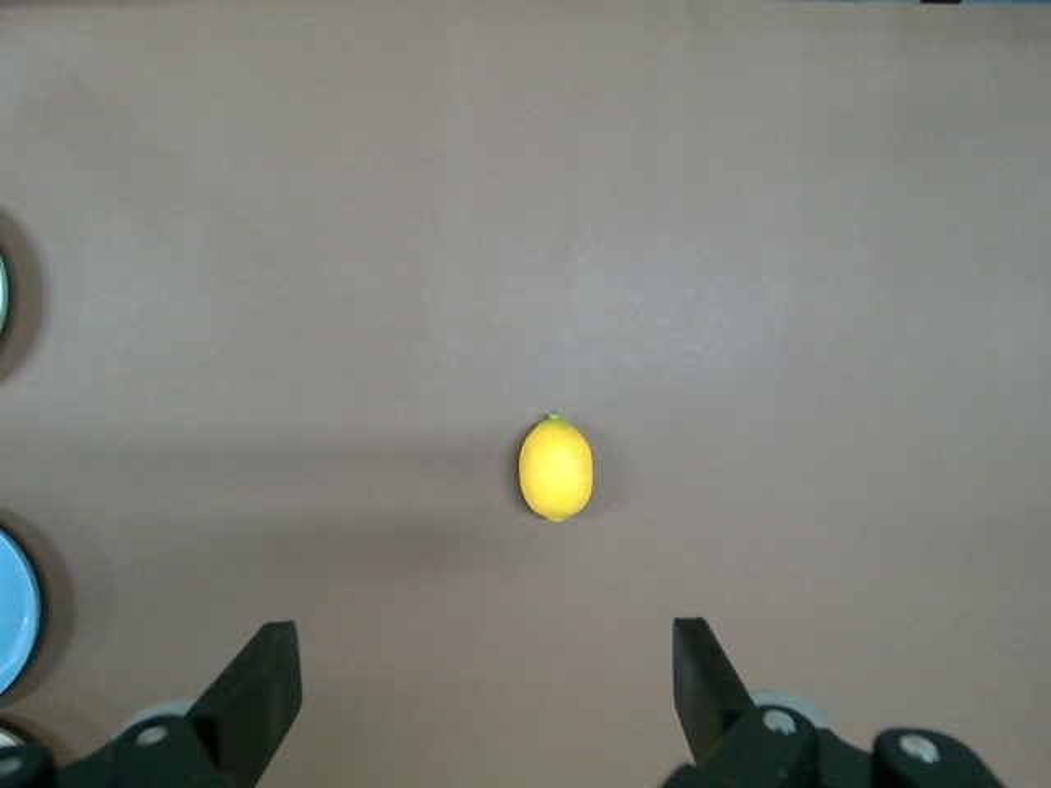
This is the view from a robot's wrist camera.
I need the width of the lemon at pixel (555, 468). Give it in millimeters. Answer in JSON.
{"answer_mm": 65}

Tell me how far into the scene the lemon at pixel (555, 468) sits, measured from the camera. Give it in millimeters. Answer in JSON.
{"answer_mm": 534}

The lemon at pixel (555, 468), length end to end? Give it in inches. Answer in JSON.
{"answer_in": 3.7}

